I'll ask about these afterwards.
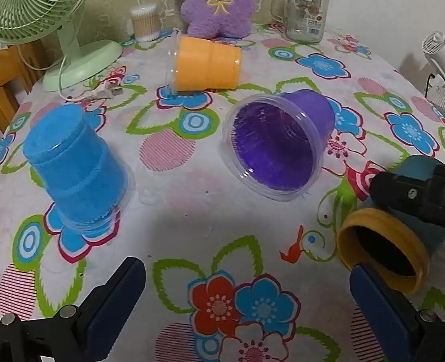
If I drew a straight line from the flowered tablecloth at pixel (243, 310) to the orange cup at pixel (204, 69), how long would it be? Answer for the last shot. 227 millimetres
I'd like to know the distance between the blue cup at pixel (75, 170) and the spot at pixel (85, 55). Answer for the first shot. 356 millimetres
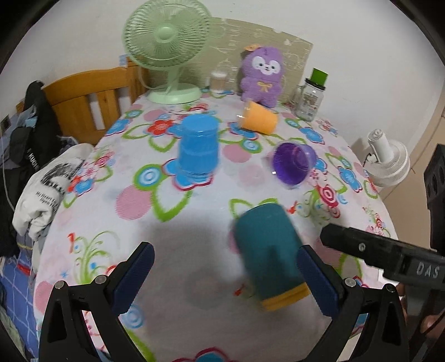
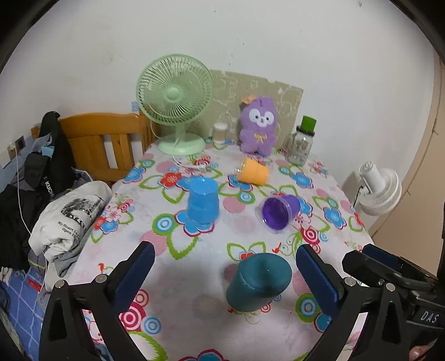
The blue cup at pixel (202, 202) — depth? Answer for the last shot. 305 millimetres
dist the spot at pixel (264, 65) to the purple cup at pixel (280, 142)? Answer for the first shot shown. 176 millimetres
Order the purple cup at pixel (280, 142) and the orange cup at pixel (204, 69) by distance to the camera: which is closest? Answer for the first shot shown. The purple cup
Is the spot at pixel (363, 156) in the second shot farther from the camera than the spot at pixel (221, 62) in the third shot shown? Yep
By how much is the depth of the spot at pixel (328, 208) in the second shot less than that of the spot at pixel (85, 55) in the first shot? 101 millimetres
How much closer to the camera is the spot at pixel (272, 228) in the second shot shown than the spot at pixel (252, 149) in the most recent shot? 431 millimetres
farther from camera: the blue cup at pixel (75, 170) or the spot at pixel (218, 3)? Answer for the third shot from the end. The spot at pixel (218, 3)
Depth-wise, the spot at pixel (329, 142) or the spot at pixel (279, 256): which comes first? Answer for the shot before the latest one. The spot at pixel (279, 256)
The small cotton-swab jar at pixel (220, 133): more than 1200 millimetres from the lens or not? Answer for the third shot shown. Nope
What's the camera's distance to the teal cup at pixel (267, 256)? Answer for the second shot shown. 154 millimetres
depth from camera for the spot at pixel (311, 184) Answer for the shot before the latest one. 293 millimetres
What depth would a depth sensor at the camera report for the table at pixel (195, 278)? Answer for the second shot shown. 171 millimetres
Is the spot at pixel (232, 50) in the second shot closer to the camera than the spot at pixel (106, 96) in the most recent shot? Yep
